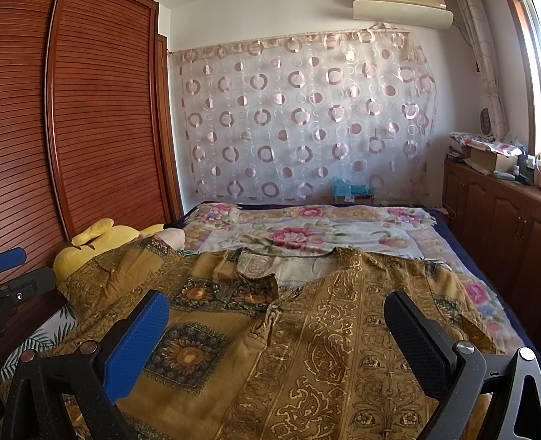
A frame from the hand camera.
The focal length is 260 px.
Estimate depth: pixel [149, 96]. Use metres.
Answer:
1.181 m
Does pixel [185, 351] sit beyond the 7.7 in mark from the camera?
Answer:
yes
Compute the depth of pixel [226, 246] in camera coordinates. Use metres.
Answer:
1.148 m
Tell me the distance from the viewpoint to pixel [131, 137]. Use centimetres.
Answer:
110.1 cm
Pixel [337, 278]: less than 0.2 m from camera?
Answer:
no
